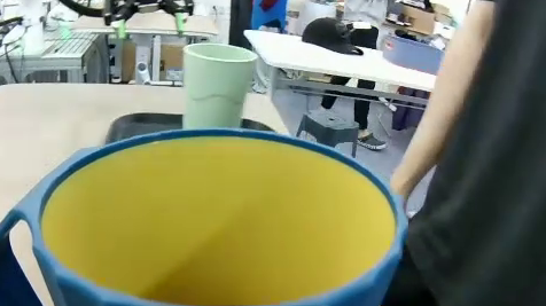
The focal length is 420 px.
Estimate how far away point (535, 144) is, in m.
0.283
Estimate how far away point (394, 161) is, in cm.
273.1
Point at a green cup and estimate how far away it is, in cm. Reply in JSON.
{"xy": [218, 69], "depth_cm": 45.4}
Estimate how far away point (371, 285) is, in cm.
6.4
